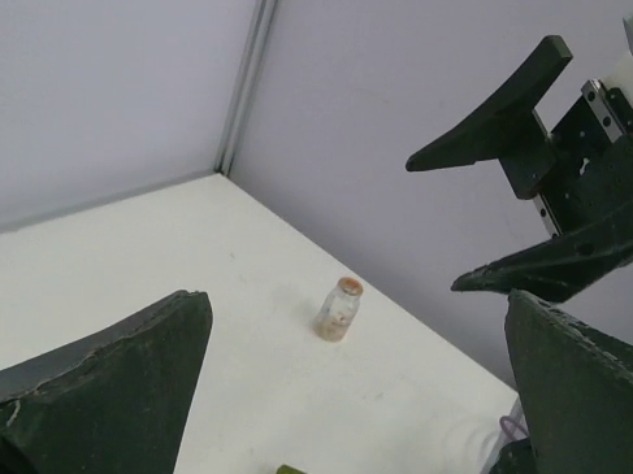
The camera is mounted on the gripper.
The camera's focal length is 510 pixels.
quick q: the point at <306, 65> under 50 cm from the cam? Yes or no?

no

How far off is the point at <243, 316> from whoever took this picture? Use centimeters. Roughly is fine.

76 cm

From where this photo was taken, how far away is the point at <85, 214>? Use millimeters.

826 mm

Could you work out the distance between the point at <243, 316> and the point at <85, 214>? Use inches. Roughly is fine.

12 in

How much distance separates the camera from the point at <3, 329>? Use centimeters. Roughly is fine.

62 cm

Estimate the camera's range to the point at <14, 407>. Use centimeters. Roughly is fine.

7 cm

